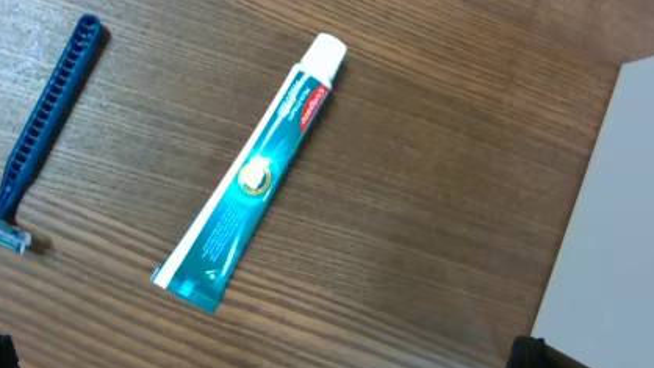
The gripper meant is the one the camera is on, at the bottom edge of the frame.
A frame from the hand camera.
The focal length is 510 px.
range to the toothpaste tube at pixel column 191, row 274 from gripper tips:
15.3 cm
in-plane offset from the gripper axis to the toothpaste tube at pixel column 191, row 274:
left: 3.4 cm; down: 7.6 cm
